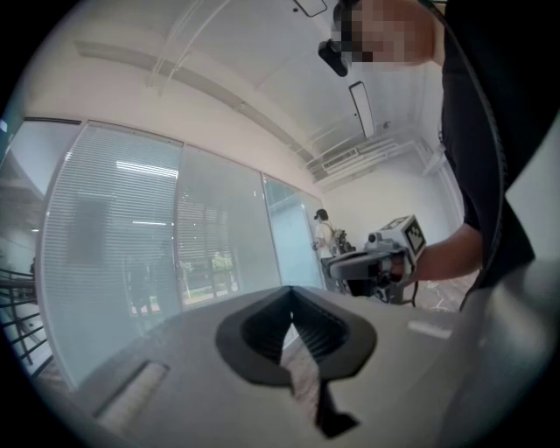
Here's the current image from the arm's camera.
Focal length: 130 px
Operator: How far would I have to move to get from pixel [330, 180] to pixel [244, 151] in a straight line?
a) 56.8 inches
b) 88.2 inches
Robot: b
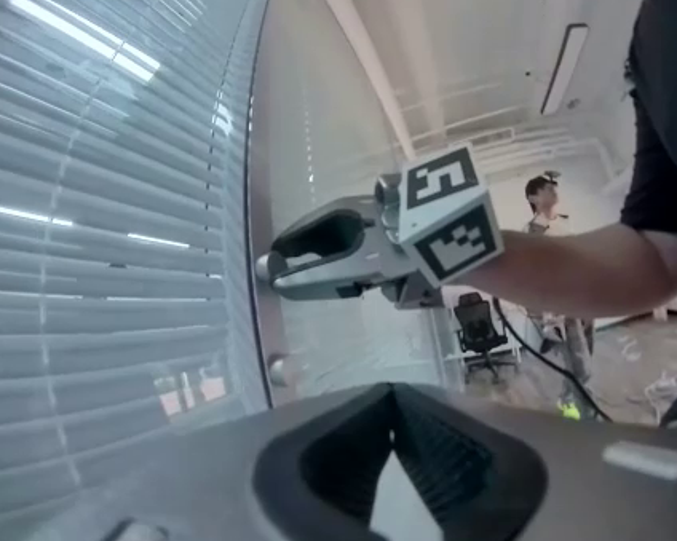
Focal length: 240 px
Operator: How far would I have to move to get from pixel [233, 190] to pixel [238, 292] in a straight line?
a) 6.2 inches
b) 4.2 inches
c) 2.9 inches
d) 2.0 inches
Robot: b
